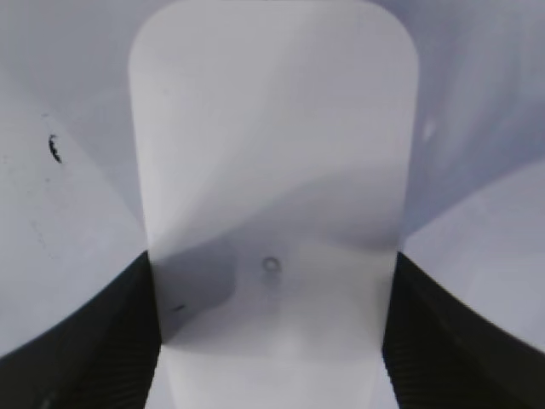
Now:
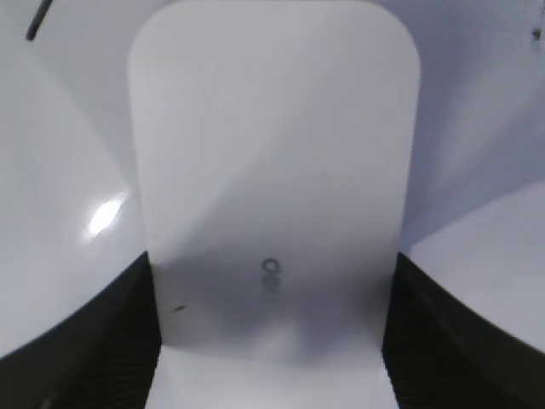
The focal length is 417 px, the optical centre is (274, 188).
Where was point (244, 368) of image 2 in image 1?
hidden
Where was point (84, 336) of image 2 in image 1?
on the gripper
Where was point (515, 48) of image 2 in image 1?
out of view
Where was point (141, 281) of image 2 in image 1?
on the gripper
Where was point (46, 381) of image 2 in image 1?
on the gripper
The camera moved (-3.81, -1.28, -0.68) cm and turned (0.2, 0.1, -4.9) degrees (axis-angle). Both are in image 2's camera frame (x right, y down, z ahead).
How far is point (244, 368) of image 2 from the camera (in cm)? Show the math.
Match in image 1: hidden, so can't triangulate
Depth ≈ 11.5 cm
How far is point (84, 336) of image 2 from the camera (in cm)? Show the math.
Match in image 1: it moves with the camera, so can't triangulate
Depth ≈ 7.7 cm
